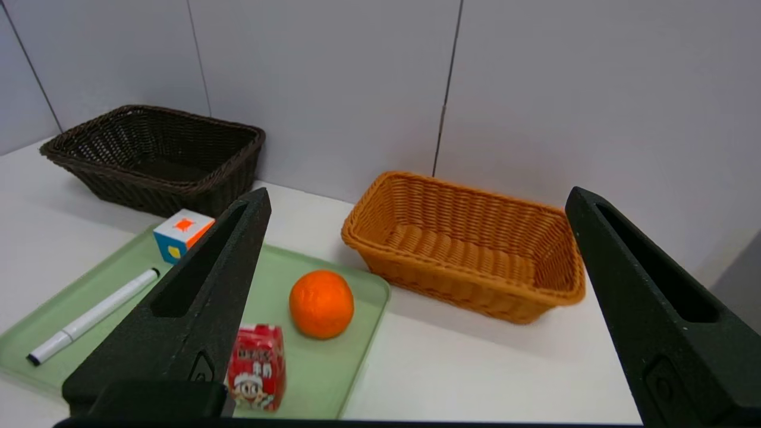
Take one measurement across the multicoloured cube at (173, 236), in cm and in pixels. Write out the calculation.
Actual span ≈ 6.8 cm
Opposite edges: (160, 251), (196, 212)
Span in pixels = √((196 - 160)² + (251 - 212)²) = 53 px
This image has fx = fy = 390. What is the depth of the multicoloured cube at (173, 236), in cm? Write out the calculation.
Distance = focal length × actual span / span in pixels = 390 × 6.8 / 53 = 50.0 cm
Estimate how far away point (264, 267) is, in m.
0.528
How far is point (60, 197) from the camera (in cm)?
62.2
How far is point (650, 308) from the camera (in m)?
0.077
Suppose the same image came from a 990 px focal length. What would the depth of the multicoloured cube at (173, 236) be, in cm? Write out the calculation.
Distance = focal length × actual span / span in pixels = 990 × 6.8 / 53 = 127.0 cm
